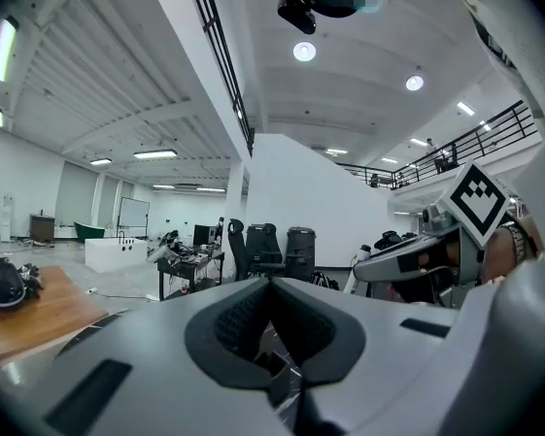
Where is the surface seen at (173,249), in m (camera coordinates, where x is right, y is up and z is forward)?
(-1.278, -0.417, 1.672)

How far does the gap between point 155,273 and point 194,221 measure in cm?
297.6

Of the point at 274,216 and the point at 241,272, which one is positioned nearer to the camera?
the point at 241,272

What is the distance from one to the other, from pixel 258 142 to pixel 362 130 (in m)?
4.979

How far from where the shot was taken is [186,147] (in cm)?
287.7

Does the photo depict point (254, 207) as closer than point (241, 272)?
No

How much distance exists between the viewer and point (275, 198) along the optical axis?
12.391ft

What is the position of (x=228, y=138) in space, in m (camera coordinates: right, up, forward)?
(-0.731, 1.328, 2.189)

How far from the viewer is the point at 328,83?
138.75 inches

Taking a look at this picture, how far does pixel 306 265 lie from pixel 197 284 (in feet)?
6.740

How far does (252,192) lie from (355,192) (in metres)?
2.974

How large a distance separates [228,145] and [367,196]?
4059mm

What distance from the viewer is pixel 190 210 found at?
5.629 metres

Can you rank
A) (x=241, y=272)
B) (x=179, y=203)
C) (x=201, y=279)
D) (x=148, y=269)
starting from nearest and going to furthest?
(x=241, y=272)
(x=201, y=279)
(x=148, y=269)
(x=179, y=203)

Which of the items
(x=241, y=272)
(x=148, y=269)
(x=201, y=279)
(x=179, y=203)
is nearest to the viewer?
(x=241, y=272)

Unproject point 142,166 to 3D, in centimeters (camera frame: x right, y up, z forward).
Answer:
(-443.8, 169.9, 381.5)

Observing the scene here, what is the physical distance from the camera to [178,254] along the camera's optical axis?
1566 millimetres

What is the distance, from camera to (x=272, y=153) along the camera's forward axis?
12.768 feet

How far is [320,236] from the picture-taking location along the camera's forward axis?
3790 millimetres

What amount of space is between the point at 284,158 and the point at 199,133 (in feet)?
7.538

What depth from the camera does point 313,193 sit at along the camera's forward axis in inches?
151.54

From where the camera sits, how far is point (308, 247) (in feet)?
9.886

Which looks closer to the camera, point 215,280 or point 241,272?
point 241,272
